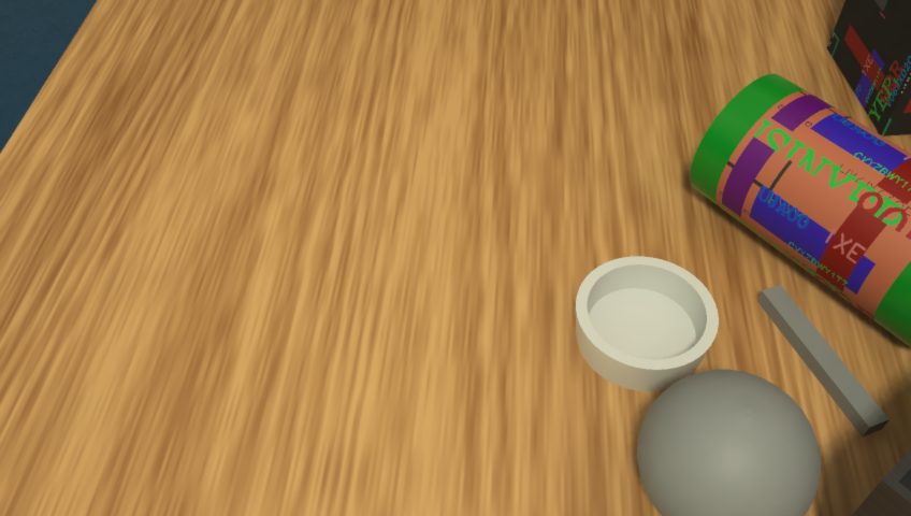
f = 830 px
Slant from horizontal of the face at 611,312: 0 deg
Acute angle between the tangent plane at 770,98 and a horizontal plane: 8 deg
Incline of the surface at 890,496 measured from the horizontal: 89 deg
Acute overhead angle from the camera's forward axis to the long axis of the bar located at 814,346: 20 deg
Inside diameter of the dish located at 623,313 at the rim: 2 inches
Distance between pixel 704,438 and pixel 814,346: 4 inches
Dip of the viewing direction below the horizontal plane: 50 deg
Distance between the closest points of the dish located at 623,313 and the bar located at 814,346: 1 inch
